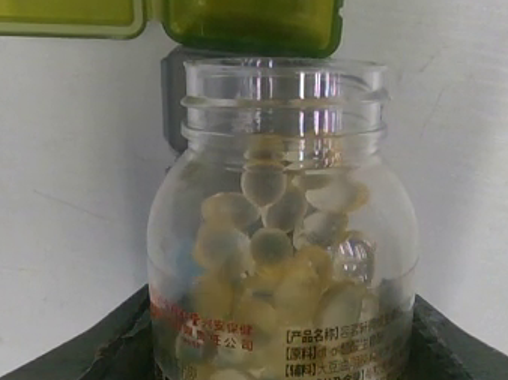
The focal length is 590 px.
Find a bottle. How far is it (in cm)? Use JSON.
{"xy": [284, 223], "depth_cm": 9.2}
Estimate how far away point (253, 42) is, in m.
0.131
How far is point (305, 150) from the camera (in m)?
0.093
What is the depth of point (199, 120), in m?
0.097
